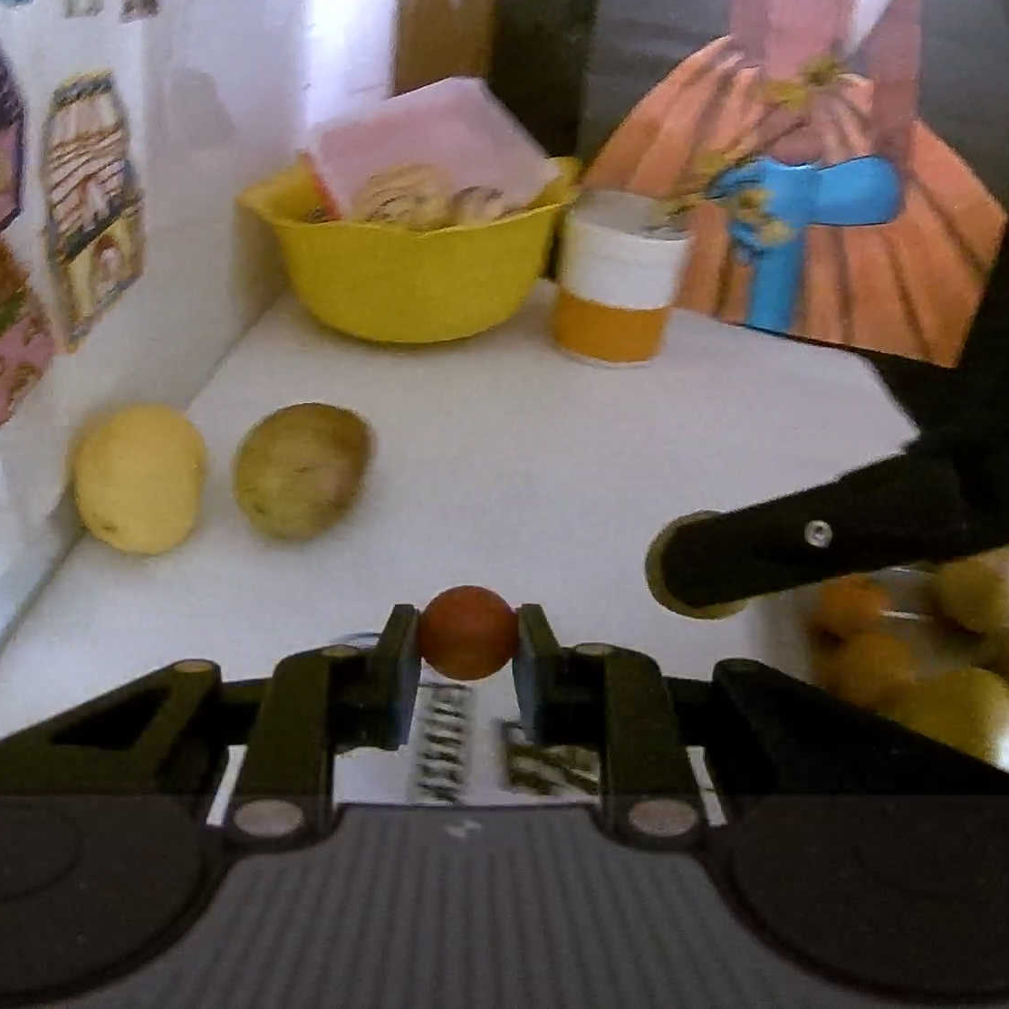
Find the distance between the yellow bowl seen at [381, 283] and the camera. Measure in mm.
Roughly 367 mm.
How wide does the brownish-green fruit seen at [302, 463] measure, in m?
Roughly 0.051 m.
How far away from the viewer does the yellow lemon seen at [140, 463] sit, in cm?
Roughly 23.4 cm.
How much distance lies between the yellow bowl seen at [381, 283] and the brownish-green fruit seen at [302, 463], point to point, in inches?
Roughly 6.1 in.
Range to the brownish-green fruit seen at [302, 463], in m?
Roughly 0.249 m.
